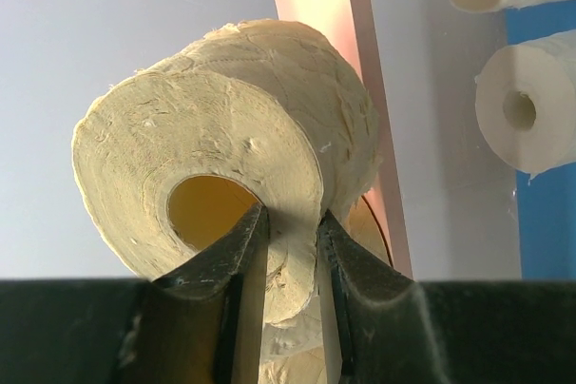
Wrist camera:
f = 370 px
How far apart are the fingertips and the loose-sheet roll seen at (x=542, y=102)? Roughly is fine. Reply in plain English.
That's about 25 centimetres.
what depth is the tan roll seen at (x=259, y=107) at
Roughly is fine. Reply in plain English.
Its depth is about 12 centimetres.
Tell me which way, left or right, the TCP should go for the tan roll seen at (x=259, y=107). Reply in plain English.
Left.
